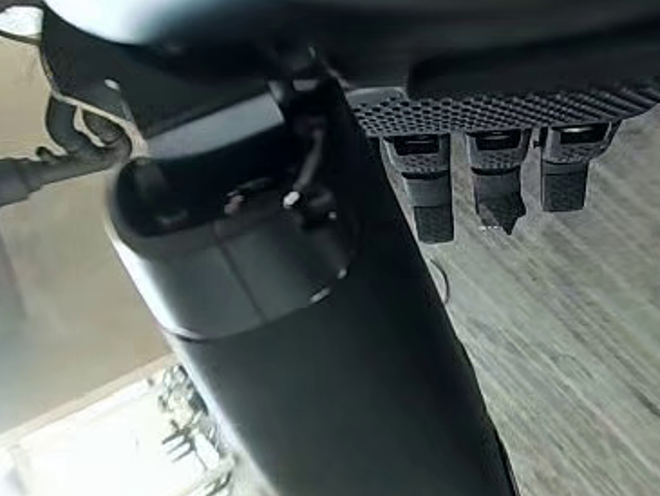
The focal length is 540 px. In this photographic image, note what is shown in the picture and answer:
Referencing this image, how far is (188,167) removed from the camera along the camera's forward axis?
0.217 feet

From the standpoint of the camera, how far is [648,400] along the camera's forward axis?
742 mm

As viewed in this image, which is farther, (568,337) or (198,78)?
(568,337)

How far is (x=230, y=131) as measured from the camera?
64mm

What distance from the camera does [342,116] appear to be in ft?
0.217

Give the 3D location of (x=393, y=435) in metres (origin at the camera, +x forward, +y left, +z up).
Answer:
(0.069, -0.008, -0.024)

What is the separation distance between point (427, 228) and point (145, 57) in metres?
0.142

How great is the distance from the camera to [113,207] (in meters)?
0.067

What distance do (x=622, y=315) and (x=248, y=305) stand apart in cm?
79.7

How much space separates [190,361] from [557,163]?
0.439 feet

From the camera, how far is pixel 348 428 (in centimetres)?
6.8

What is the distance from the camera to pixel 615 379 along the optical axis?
777 mm

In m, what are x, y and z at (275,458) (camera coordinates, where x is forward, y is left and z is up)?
(0.072, 0.007, -0.027)

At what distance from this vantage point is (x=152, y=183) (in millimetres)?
68

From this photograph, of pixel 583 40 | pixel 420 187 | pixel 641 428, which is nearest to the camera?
pixel 583 40

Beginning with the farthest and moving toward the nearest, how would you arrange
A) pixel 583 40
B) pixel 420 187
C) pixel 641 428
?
pixel 641 428
pixel 420 187
pixel 583 40

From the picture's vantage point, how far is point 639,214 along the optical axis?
0.661 meters

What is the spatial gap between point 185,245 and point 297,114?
1.9cm

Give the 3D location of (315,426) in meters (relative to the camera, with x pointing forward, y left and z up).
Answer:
(0.068, 0.002, -0.022)

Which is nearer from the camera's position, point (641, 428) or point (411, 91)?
point (411, 91)

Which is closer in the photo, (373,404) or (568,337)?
(373,404)

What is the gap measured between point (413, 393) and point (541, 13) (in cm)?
4.6

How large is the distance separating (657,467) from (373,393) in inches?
36.02
